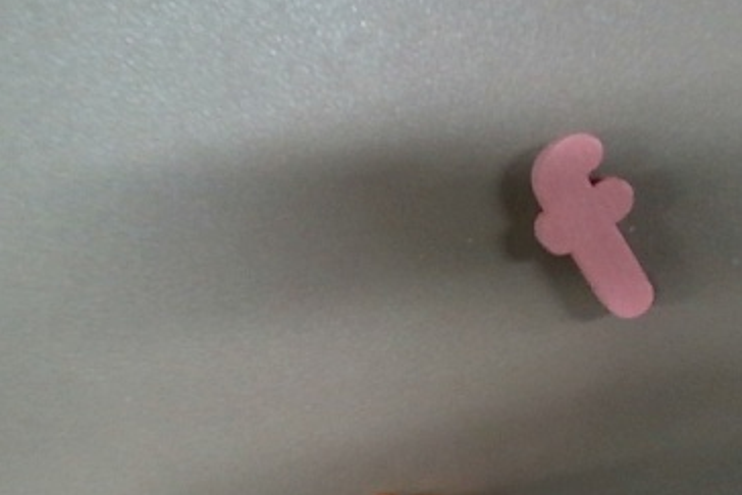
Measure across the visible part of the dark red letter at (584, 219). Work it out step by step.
Physical size ≈ 3.0 cm
Edge pixels: (568, 137), (603, 307)
Apparent size = √((603 - 568)² + (307 - 137)²) = 174 px
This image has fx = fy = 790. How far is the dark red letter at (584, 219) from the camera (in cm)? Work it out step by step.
Distance = focal length · physical size / apparent size = 790 · 3.0 / 174 = 13.6 cm
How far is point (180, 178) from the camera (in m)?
0.137
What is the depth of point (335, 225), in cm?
13.9
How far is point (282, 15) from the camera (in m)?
0.131
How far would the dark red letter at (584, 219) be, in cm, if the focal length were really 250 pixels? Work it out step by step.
Distance = focal length · physical size / apparent size = 250 · 3.0 / 174 = 4.3 cm
